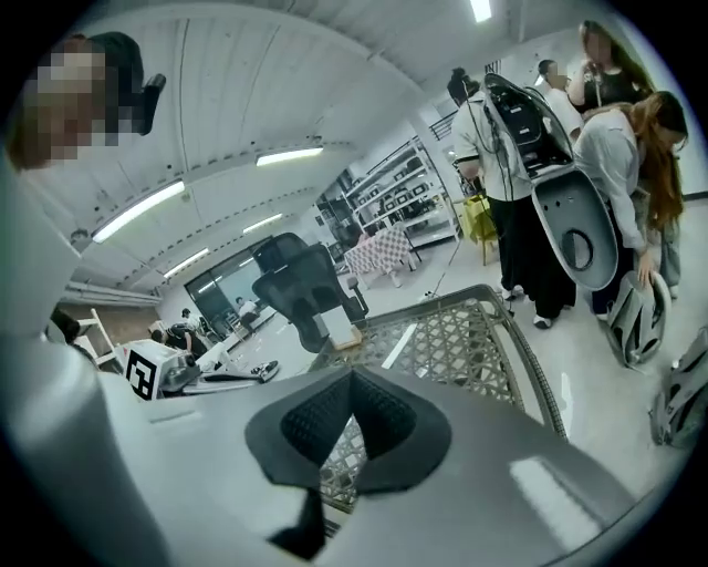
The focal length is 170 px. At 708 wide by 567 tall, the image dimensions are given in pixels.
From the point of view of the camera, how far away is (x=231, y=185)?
7.291 ft

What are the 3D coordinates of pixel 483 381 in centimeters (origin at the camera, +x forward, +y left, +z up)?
(24.2, -24.6, -18.8)

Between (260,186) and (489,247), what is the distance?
4.107 m

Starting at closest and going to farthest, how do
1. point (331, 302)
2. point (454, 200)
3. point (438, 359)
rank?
point (438, 359), point (331, 302), point (454, 200)

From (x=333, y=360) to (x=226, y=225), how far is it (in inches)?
163.01

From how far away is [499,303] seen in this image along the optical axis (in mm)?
357

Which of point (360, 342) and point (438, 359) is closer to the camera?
point (438, 359)

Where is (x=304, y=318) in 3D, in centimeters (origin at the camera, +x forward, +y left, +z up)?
(103.1, 31.7, -22.7)

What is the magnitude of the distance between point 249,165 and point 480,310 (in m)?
2.981

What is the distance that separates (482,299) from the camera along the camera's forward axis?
422 mm

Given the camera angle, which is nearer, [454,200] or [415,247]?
[454,200]

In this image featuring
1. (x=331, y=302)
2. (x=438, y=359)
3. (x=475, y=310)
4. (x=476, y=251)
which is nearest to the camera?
(x=438, y=359)

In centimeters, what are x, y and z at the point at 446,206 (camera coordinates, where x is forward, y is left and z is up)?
(245.0, -154.3, 128.0)

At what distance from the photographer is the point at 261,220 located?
12.667ft

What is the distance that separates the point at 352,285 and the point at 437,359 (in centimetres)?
92.9

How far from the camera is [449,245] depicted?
8.760ft

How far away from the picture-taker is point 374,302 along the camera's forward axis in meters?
2.311

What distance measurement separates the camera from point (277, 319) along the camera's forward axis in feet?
14.233

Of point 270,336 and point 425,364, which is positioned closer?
point 425,364

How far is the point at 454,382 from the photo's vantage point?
0.279 m

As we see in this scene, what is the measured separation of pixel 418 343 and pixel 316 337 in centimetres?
77.2

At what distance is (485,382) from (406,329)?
283mm

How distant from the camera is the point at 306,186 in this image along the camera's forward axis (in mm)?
4120
